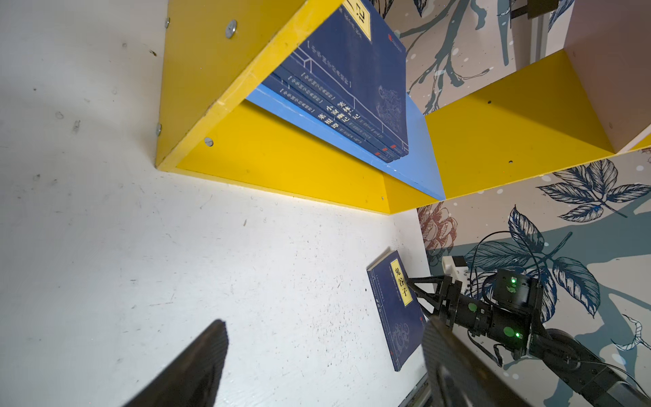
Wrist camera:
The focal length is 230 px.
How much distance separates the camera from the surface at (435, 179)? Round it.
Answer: Maybe 0.47 meters.
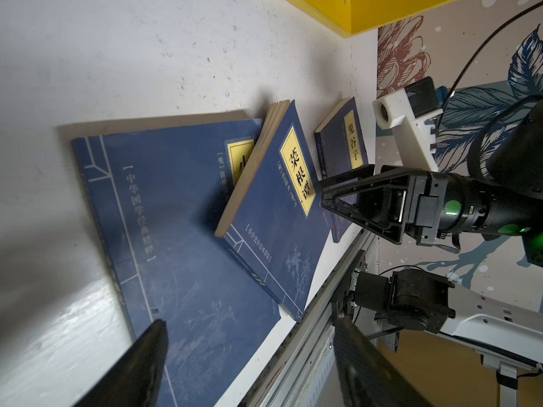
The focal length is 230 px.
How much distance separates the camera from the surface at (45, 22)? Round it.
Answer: Maybe 0.08 meters.
